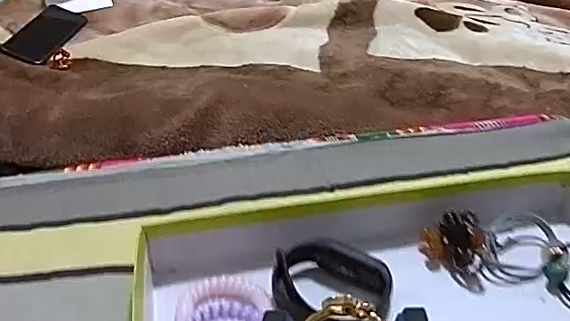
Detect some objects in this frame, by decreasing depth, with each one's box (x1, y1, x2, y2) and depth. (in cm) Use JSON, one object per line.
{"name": "black smartphone", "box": [1, 5, 87, 65], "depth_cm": 75.5}
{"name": "brown hair clip", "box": [420, 210, 489, 283], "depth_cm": 31.6}

